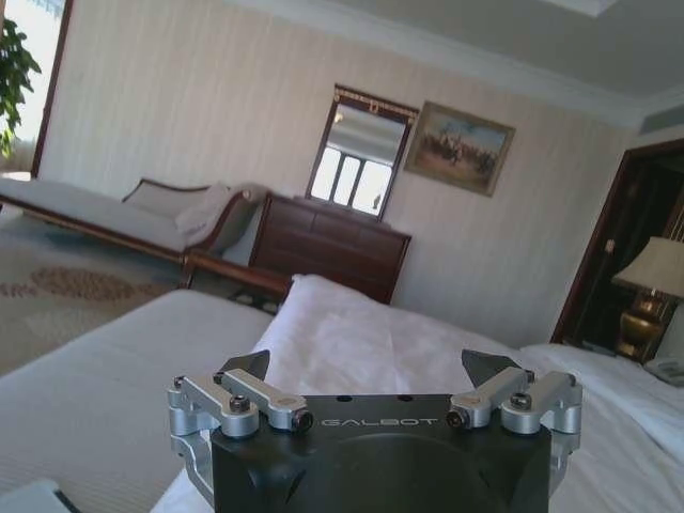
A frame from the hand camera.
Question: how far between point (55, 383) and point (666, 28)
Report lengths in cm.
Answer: From point (55, 383) to point (666, 28) it is 338 cm.

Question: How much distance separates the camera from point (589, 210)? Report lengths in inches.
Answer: From the lens, point (589, 210) is about 144 in away.

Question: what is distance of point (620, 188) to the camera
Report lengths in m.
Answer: Point (620, 188) appears at a camera distance of 3.47 m.

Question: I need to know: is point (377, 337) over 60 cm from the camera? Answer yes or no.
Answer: yes

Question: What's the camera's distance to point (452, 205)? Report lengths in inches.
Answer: Point (452, 205) appears at a camera distance of 145 in.

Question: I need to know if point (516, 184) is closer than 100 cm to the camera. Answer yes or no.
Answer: no

